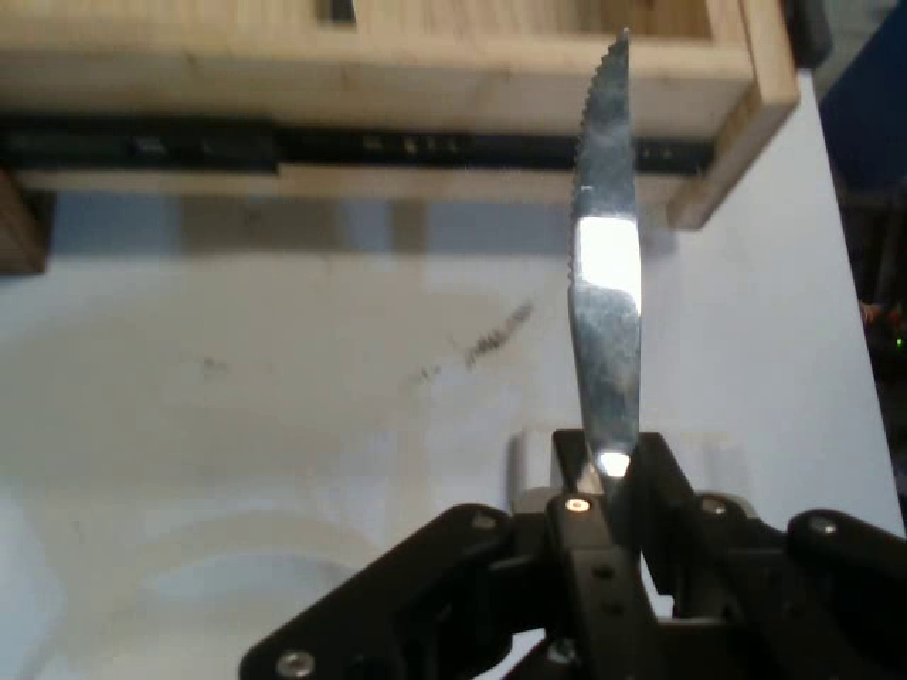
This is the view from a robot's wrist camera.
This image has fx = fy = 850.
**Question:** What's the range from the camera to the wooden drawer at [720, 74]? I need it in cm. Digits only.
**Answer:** 33.5

